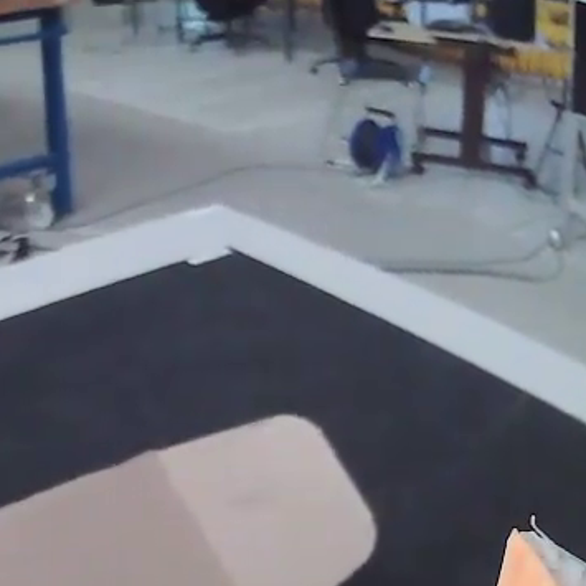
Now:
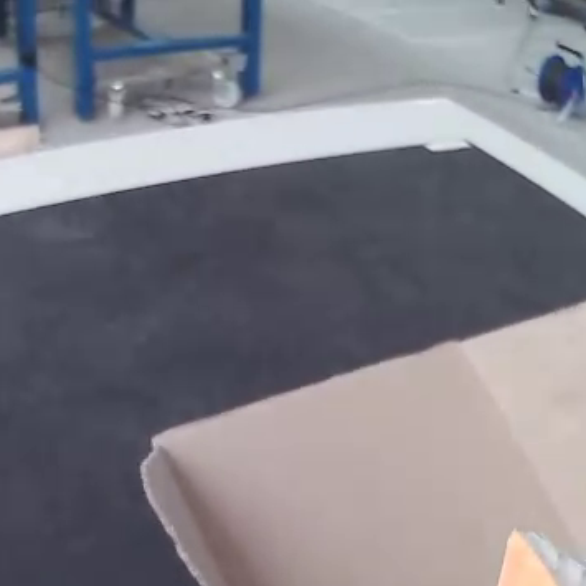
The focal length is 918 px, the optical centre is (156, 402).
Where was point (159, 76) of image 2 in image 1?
out of view
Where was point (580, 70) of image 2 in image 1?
[392, 129]
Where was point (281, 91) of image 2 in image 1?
[94, 204]
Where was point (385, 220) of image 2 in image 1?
[146, 343]
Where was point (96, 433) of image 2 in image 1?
out of view
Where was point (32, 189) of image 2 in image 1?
out of view
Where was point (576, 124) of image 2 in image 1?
[394, 184]
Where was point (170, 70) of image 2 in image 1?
out of view
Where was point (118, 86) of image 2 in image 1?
out of view
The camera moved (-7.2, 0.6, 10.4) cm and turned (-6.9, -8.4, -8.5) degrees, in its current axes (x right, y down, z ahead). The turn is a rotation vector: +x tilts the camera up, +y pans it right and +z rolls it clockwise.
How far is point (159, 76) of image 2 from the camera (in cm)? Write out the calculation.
Same point in image 1: out of view, so can't triangulate
Depth ≈ 344.4 cm
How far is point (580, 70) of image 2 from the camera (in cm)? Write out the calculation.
Same point in image 1: (392, 129)
Lens distortion: too large to triangulate
Depth ≈ 332.9 cm
